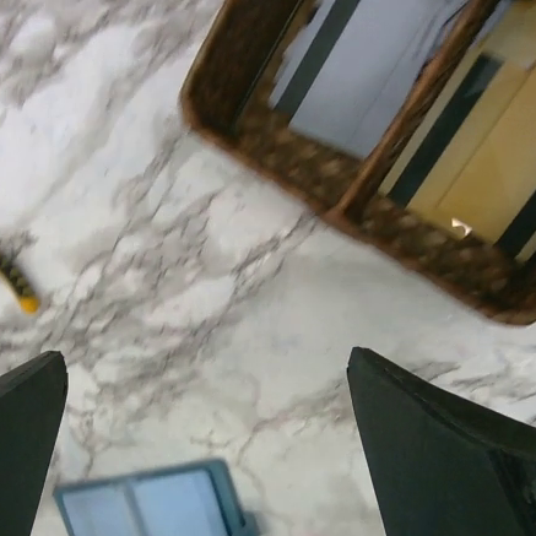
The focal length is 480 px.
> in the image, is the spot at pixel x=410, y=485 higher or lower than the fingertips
Lower.
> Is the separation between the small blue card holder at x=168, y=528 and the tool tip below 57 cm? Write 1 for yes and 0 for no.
1
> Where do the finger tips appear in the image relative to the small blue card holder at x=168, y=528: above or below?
Above.
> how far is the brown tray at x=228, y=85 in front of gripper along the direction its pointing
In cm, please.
17.8 cm.
